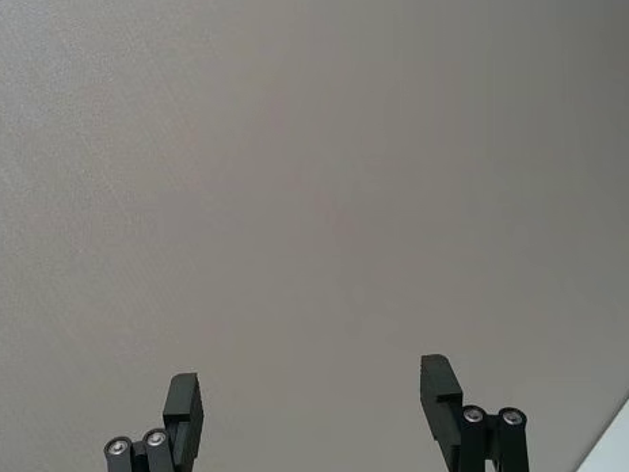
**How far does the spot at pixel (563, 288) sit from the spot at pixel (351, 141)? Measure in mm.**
221 mm

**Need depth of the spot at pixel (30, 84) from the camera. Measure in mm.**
202 mm

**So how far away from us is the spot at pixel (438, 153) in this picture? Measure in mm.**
334 mm

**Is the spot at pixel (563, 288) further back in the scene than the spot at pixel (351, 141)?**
yes

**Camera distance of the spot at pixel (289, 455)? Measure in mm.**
280 mm

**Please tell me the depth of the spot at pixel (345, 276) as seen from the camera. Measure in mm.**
297 mm

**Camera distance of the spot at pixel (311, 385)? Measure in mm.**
286 mm

